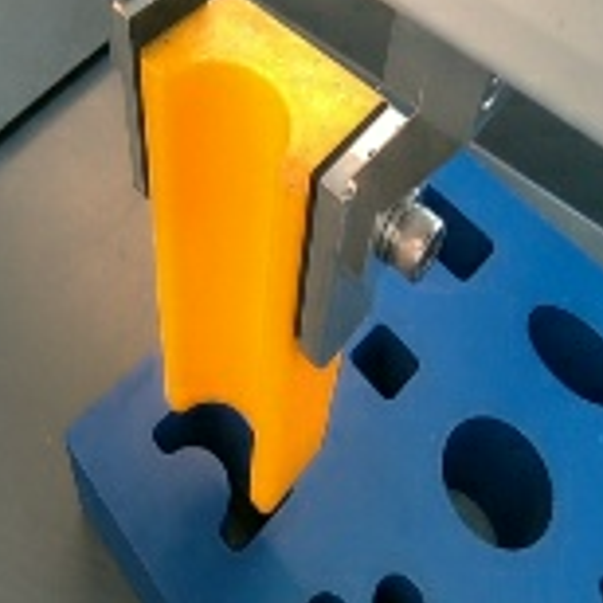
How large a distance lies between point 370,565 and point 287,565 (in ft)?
0.10

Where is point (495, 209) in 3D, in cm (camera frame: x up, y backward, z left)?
(3.3, -32.0, -9.4)

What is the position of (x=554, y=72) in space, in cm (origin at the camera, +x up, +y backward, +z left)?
(1.9, -7.5, -2.8)

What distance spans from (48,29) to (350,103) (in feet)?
1.07

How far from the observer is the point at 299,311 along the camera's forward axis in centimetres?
13.4

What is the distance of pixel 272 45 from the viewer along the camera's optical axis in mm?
133

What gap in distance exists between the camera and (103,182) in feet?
1.18

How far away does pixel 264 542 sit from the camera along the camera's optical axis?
21.9 cm

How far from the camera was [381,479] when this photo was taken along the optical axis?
23.9 centimetres

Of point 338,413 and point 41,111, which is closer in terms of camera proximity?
point 338,413

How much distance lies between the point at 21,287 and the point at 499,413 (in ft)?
0.79

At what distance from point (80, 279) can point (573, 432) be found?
0.24m

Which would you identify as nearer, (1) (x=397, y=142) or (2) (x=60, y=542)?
(1) (x=397, y=142)

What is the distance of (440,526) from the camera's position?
234 millimetres

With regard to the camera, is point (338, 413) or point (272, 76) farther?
point (338, 413)

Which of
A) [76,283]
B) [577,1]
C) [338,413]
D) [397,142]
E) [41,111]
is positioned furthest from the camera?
[41,111]

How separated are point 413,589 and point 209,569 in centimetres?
7.4

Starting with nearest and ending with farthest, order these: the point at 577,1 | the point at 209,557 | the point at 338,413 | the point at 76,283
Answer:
the point at 577,1 → the point at 209,557 → the point at 338,413 → the point at 76,283

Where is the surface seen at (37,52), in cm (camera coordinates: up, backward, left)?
(11.9, -37.6, 16.7)

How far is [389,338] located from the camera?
27.7cm

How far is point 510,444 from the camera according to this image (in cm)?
26.4

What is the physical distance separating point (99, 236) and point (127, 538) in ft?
0.54

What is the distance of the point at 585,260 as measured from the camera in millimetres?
312
